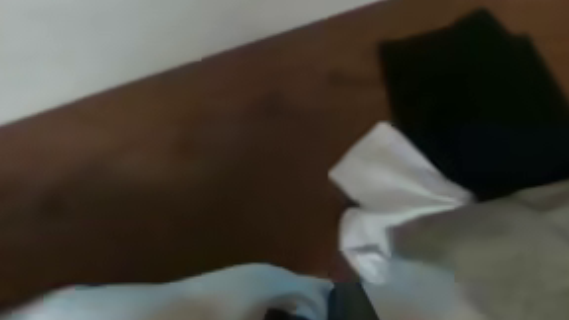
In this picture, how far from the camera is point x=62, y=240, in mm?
611 mm.
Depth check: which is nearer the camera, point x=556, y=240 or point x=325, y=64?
Point x=556, y=240.
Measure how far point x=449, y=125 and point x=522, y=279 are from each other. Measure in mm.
173 mm.
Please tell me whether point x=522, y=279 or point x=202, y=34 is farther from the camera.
Point x=202, y=34.
